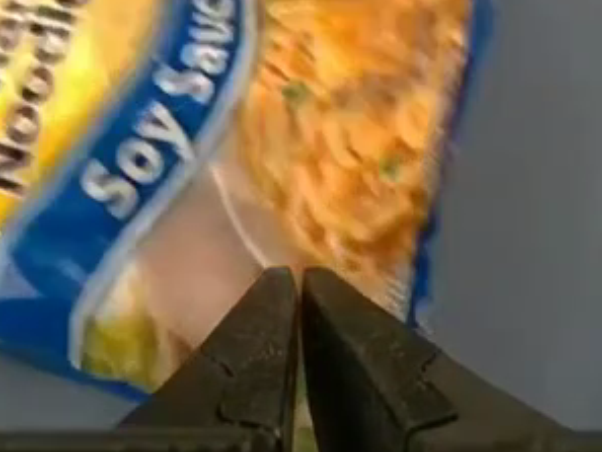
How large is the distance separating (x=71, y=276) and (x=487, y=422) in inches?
2.86

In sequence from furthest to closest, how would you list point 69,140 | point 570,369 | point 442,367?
point 570,369, point 69,140, point 442,367

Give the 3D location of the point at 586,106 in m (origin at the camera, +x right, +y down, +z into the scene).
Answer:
(0.065, -0.028, 0.154)

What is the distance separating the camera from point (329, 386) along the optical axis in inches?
3.38

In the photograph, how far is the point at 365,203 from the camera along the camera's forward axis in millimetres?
114

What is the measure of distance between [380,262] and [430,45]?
0.041m

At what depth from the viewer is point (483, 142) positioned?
0.499ft

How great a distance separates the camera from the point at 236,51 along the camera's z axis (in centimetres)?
11.4

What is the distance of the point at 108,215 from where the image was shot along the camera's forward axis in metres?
0.109

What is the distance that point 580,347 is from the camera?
148mm

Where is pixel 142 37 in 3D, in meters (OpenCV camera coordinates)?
(-0.028, -0.033, 0.111)

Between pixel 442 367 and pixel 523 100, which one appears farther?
pixel 523 100

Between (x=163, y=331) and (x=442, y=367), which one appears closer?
(x=442, y=367)

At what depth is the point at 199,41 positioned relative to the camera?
0.113 metres

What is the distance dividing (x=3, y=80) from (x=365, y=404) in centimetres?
8.2

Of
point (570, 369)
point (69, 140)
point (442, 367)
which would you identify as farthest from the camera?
point (570, 369)

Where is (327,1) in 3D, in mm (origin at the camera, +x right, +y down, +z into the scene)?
(5, -42, 120)

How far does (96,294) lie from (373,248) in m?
0.048

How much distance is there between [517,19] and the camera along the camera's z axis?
6.15 inches

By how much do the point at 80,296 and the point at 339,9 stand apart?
2.73 inches

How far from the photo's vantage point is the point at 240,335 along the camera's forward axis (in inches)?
3.13

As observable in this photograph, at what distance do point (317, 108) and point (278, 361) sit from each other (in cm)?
5.5

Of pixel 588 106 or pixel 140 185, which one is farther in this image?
pixel 588 106
